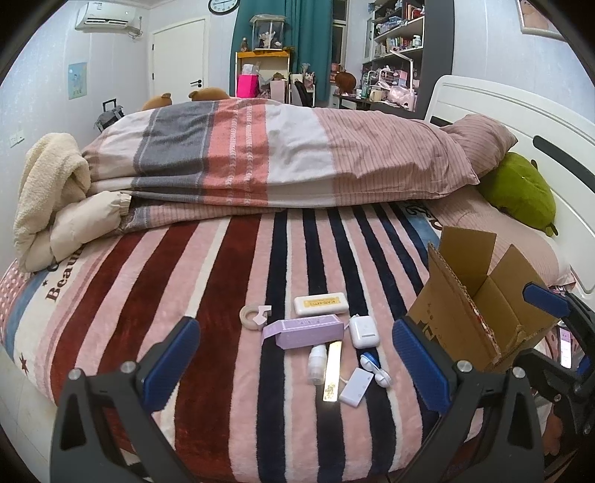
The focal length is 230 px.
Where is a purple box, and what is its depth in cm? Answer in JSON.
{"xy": [308, 331], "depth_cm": 28.7}
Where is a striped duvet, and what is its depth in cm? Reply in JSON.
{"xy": [244, 415], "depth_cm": 21.6}
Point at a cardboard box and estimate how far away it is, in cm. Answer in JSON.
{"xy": [478, 314], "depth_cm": 14.3}
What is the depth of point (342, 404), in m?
0.237
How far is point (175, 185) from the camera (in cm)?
47.4
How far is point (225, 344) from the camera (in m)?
0.291
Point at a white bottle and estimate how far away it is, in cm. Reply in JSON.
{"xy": [317, 361], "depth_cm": 27.0}
